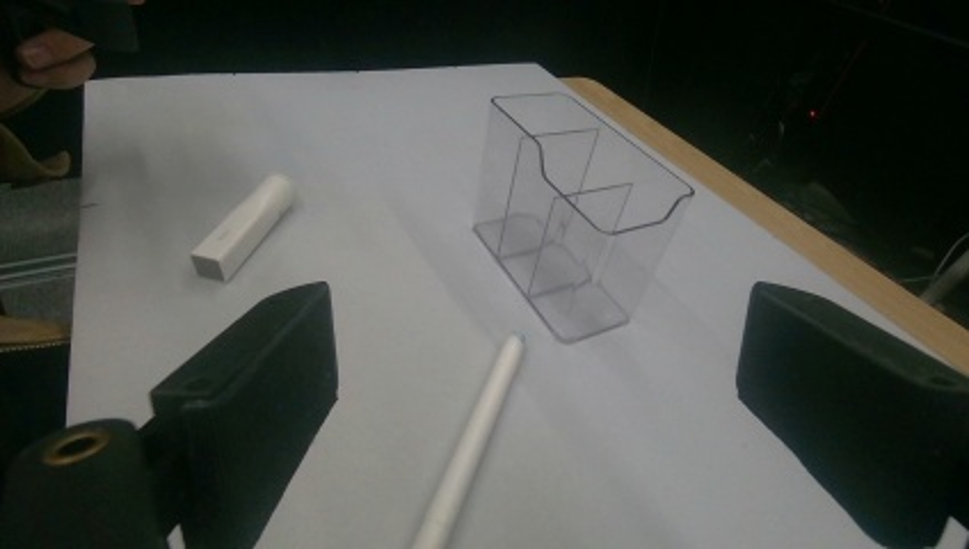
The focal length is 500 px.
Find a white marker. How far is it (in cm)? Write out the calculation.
Location: (229, 243)
Opposite edges: (231, 215), (259, 242)
Size in the image = √((259 − 231)² + (242 − 215)²) = 39 px
Physical size ≈ 2.3 cm
Depth = focal length × physical size / size in the image = 500 × 2.3 / 39 = 29.5 cm
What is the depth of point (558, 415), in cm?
26.5
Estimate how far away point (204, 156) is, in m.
0.394
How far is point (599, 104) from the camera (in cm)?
65.9
